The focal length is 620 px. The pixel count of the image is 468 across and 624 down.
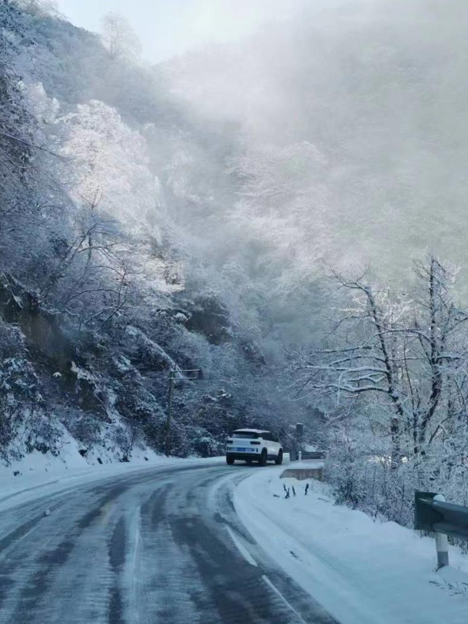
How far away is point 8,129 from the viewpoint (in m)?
18.1

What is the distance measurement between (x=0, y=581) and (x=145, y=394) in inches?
1089

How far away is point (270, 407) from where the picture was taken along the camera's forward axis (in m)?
42.6

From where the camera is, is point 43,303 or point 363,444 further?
point 43,303

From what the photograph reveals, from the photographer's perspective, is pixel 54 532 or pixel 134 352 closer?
pixel 54 532

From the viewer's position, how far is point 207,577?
676cm

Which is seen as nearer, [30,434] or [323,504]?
[323,504]

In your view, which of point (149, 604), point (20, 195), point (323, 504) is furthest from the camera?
point (20, 195)

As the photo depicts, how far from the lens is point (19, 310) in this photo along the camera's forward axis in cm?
2403

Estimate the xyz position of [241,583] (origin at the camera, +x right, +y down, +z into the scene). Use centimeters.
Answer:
(8, 271, 646)

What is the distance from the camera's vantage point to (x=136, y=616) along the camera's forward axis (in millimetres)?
5248

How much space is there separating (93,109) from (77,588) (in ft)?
195

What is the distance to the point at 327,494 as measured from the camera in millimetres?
15344

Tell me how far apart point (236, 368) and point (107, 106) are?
34.8 metres

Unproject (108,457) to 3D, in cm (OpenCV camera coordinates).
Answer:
(-528, 607, 2675)

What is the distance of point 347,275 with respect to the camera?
1738 centimetres

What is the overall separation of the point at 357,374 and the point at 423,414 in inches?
71.4

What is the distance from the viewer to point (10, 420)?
19022 mm

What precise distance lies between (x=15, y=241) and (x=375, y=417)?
1479cm

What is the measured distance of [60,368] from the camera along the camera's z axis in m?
26.6

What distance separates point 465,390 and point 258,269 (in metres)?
46.3

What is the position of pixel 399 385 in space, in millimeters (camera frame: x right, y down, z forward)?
(4127, 1817, 15678)

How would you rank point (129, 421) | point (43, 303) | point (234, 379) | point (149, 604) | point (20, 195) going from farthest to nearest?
point (234, 379)
point (129, 421)
point (43, 303)
point (20, 195)
point (149, 604)
